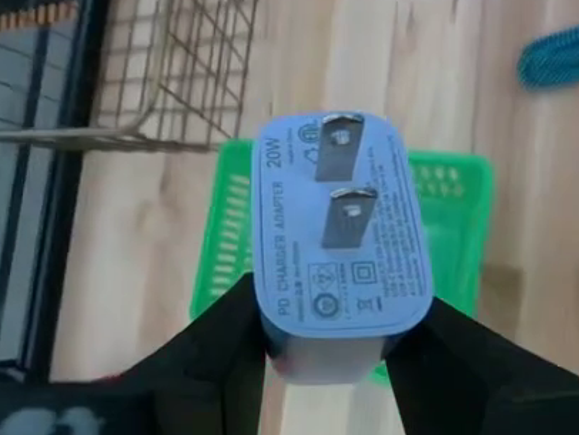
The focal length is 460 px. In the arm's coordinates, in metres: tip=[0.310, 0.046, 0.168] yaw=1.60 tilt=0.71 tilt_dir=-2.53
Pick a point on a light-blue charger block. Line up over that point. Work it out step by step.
Light-blue charger block: pixel (337, 234)
Where the gripper would land: (329, 297)
Gap right in the image ~ 0.014 m
Gap up in the image ~ 0.008 m
Image right, in the arm's axes = (cos(yaw), sin(yaw)) = (cos(1.60), sin(1.60)) = (-0.029, 1.000)
Image up, in the arm's axes = (-sin(yaw), cos(yaw)) = (-1.000, -0.029)
Move = gap right * image right + gap up * image up = 0.014 * (-0.029, 1.000) + 0.008 * (-1.000, -0.029) = (-0.008, 0.014) m
Target = tip + move = (0.310, 0.046) + (-0.008, 0.014) = (0.302, 0.060) m
Length of the move = sqrt((-0.008)**2 + 0.014**2) = 0.016 m
Lined up before the move (within 0.02 m)? 0.016 < 0.02, so yes
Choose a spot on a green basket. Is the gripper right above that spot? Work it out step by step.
Green basket: pixel (454, 183)
Where the gripper would land: (329, 297)
Gap right in the image ~ 0.019 m
Gap up in the image ~ 0.064 m
Image right, in the arm's axes = (cos(yaw), sin(yaw)) = (cos(1.60), sin(1.60)) = (-0.029, 1.000)
Image up, in the arm's axes = (-sin(yaw), cos(yaw)) = (-1.000, -0.029)
Move = gap right * image right + gap up * image up = 0.019 * (-0.029, 1.000) + 0.064 * (-1.000, -0.029) = (-0.065, 0.017) m
Target = tip + move = (0.310, 0.046) + (-0.065, 0.017) = (0.245, 0.063) m
Length of the move = sqrt((-0.065)**2 + 0.017**2) = 0.067 m
Lined up (within 0.02 m)? 0.067 >= 0.02, so no
